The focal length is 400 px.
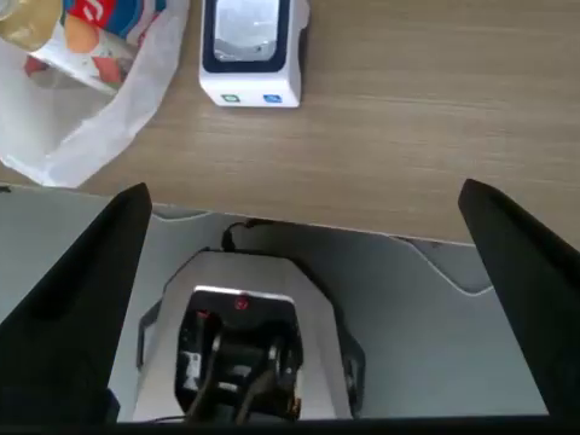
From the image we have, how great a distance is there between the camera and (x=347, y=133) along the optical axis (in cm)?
39.7

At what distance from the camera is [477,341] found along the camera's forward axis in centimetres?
104.8

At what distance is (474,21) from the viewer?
0.383 m

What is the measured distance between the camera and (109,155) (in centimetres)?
43.8

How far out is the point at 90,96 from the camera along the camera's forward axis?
460 mm

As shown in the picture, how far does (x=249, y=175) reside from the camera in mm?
413

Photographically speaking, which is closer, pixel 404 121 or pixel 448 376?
pixel 404 121

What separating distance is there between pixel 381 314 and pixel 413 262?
0.167 metres

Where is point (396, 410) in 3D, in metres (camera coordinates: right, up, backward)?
(0.286, -0.517, -1.067)

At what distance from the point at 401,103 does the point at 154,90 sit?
26.4 cm

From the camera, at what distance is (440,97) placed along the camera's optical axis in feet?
1.255

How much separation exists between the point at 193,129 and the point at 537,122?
33.6 centimetres

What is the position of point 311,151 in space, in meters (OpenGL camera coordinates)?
(0.021, 0.067, -0.402)

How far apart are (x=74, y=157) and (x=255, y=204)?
197 mm

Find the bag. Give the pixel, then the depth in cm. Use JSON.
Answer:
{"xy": [67, 109], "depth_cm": 45.3}

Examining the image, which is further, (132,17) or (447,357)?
(447,357)

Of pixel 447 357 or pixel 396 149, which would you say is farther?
pixel 447 357

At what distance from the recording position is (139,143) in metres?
0.443
